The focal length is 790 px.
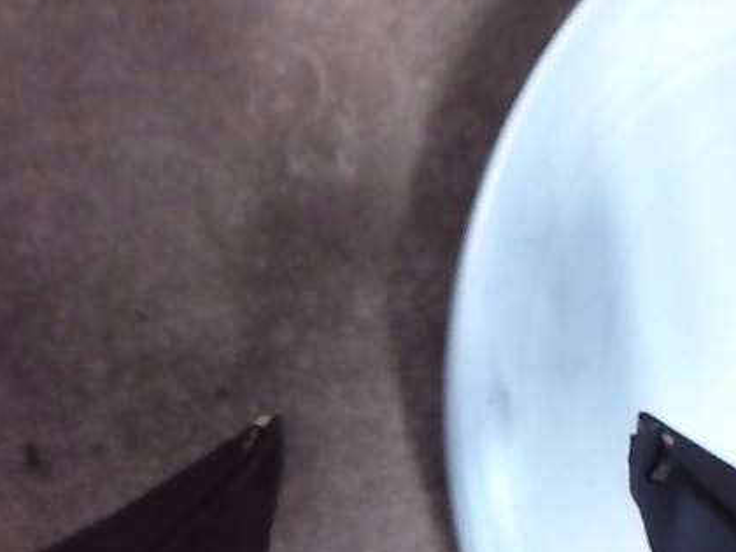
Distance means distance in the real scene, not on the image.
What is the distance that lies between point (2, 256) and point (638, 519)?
0.125 m

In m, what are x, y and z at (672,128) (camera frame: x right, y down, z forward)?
(0.063, -0.031, 0.160)

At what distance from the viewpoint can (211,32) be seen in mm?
146

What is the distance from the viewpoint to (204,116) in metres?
0.145

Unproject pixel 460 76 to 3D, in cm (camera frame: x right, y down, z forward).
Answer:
(1.8, -4.0, 15.7)

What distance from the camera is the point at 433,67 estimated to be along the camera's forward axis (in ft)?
0.511

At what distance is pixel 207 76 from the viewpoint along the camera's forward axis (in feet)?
0.478

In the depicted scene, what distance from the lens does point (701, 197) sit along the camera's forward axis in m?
0.162

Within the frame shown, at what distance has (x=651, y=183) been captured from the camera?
15.9 centimetres

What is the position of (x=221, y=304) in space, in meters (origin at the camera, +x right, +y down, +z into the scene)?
(-0.026, 0.005, 0.144)

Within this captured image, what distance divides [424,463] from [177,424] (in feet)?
0.149

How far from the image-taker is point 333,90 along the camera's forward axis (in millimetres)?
151

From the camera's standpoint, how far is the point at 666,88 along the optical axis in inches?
6.28

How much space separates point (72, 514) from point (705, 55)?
14.8 centimetres

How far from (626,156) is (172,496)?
10.7 centimetres

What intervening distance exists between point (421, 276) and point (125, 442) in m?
0.059

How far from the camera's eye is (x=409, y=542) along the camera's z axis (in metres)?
0.149

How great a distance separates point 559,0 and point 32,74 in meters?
0.101
